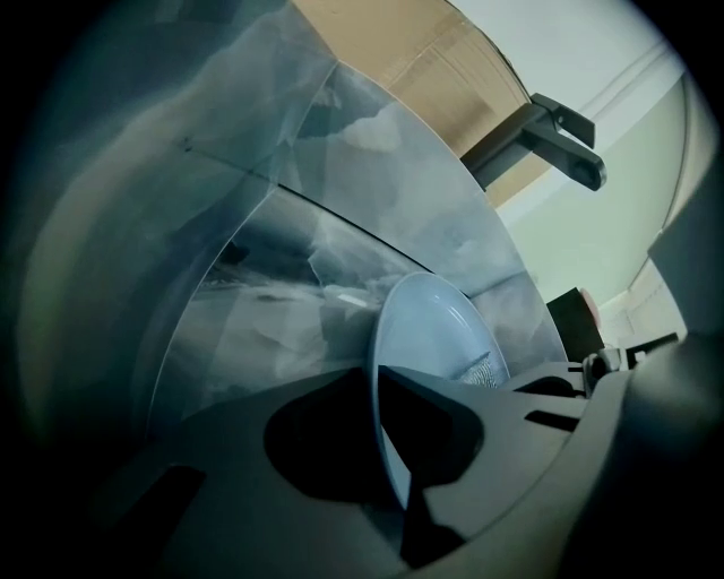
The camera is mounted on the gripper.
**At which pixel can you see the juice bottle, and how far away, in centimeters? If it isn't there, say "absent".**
absent

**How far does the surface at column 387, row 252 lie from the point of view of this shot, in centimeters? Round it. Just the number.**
22

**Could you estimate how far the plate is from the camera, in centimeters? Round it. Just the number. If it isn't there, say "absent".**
18

